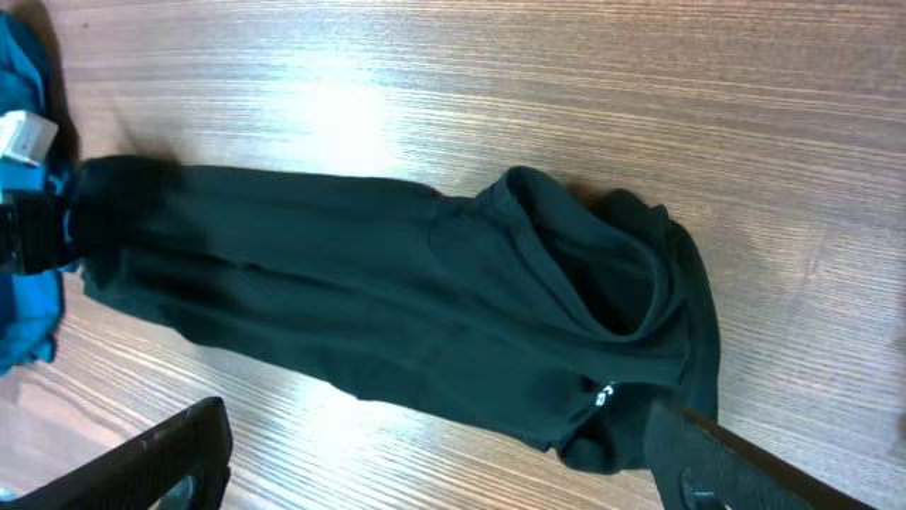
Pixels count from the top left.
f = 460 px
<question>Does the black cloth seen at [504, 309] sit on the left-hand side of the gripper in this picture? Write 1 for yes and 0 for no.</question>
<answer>0</answer>
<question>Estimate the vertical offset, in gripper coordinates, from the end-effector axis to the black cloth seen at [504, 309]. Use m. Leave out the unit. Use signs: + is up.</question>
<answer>-0.090</answer>
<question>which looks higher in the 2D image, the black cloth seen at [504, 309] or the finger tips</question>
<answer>the black cloth seen at [504, 309]</answer>
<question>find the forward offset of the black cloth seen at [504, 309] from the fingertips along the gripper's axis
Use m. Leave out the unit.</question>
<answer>0.192</answer>
